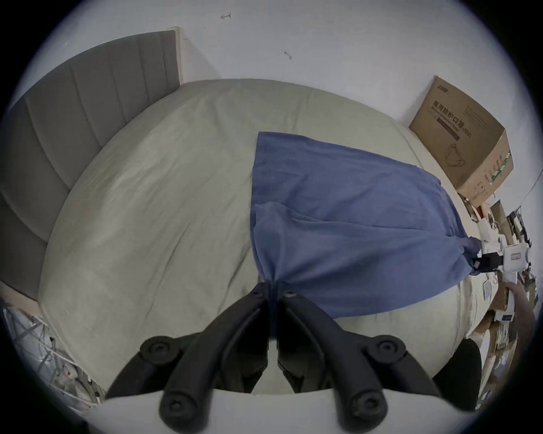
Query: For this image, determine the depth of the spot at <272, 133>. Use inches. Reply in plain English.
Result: Depth: 12.7 inches.
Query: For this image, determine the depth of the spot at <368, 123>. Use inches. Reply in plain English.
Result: Depth: 19.5 inches.
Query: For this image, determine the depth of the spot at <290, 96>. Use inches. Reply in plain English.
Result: Depth: 20.0 inches.
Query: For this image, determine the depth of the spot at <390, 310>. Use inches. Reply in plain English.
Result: Depth: 6.6 inches.
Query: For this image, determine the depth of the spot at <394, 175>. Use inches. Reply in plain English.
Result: Depth: 12.2 inches.
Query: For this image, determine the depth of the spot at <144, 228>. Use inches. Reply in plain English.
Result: Depth: 7.1 inches.
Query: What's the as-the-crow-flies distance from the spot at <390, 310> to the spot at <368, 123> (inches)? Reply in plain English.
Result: They're about 25.4 inches apart.
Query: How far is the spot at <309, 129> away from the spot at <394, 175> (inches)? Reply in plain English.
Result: Roughly 9.6 inches.
